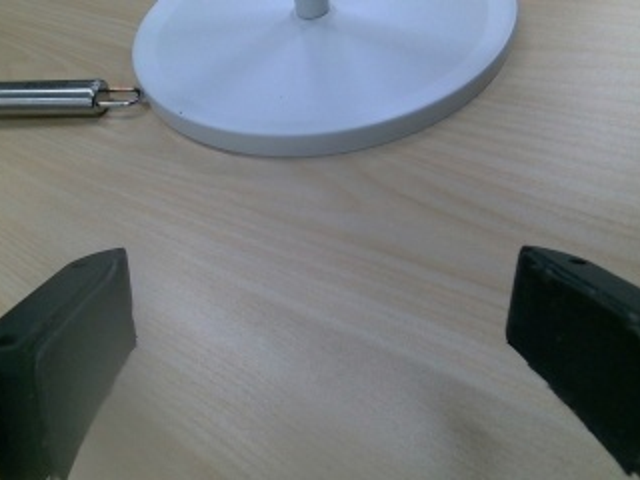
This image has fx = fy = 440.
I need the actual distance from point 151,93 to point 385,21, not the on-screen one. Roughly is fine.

Best guess: 13 cm.

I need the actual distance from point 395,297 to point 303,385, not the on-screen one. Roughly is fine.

Best guess: 4 cm.

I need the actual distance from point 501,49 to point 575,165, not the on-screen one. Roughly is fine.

Best guess: 7 cm.

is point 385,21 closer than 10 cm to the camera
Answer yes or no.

no

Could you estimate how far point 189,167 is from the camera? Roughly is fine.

20 cm or so.

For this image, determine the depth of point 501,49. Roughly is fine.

21 cm from the camera.

